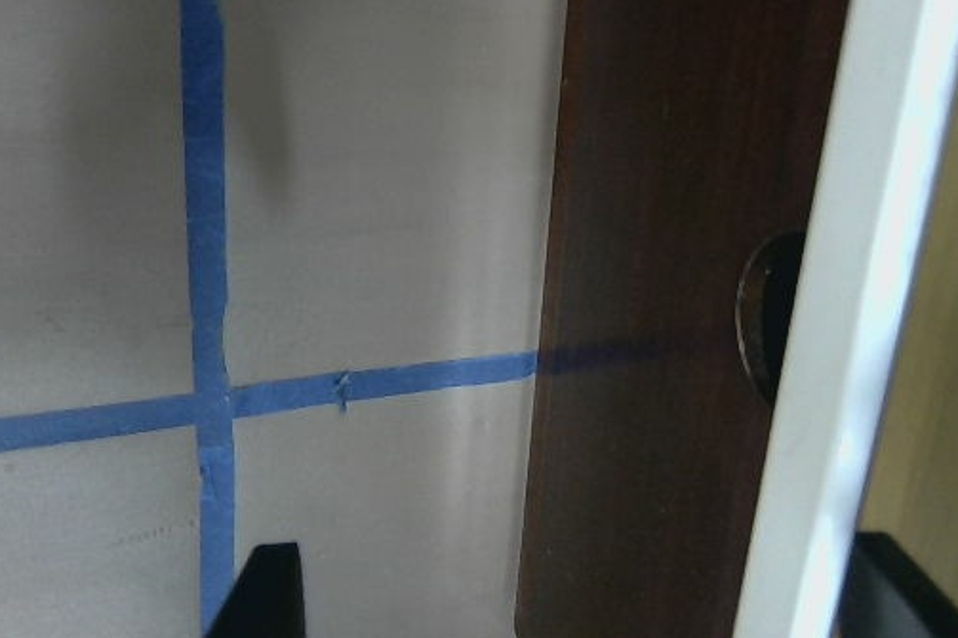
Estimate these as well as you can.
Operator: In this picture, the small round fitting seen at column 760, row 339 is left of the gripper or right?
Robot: right
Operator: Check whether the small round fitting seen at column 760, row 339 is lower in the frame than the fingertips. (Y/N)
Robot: N
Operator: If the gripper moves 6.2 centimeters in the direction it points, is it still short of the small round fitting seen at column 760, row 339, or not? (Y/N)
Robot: N
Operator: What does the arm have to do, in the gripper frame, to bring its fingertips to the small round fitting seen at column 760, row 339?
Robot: right by 4.3 centimeters, up by 3.4 centimeters, forward by 2.9 centimeters
